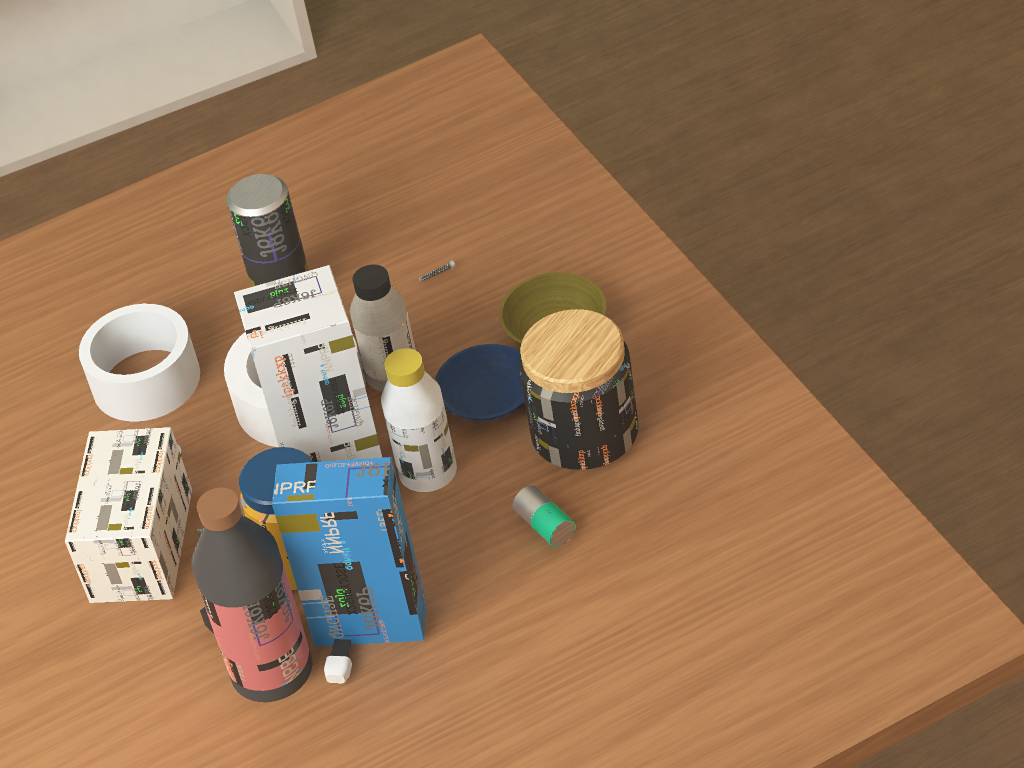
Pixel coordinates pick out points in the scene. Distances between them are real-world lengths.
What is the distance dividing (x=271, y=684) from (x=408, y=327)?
0.351 m

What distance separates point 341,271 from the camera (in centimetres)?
213.8

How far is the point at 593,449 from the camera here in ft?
6.277

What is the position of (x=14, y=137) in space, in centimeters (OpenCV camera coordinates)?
(-76.1, -37.7, 363.4)

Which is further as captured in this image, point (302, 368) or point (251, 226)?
point (251, 226)

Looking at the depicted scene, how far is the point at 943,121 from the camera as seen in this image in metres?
3.421

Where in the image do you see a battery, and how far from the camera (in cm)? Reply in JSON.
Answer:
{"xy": [544, 516], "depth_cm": 187.5}

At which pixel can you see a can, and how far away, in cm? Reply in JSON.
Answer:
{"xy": [266, 229], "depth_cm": 201.9}

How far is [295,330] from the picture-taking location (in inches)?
71.02

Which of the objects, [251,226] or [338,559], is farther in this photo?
[251,226]

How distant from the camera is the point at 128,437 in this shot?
1917 mm

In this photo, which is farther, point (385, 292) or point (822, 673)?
point (385, 292)

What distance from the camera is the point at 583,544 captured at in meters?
1.883

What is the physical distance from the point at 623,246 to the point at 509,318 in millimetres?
140

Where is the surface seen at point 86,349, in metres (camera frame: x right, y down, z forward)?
(-0.365, -0.030, 2.039)

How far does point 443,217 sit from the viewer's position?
217.1 cm

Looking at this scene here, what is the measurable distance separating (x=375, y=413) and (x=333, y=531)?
28.1 centimetres

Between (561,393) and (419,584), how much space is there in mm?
189

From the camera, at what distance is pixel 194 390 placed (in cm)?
205.6
